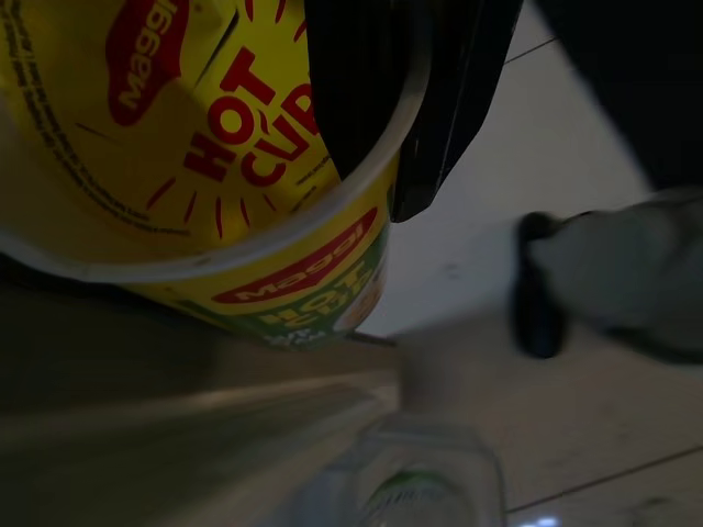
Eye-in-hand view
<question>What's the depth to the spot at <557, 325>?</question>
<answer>About 555 millimetres.</answer>
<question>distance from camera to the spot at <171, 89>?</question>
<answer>About 104 millimetres.</answer>
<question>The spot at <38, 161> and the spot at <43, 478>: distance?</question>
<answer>About 55 millimetres.</answer>
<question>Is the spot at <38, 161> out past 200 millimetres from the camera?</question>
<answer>No.</answer>
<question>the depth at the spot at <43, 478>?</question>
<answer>About 65 millimetres.</answer>
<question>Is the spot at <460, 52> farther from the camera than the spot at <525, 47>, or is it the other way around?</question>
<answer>The spot at <525, 47>.</answer>
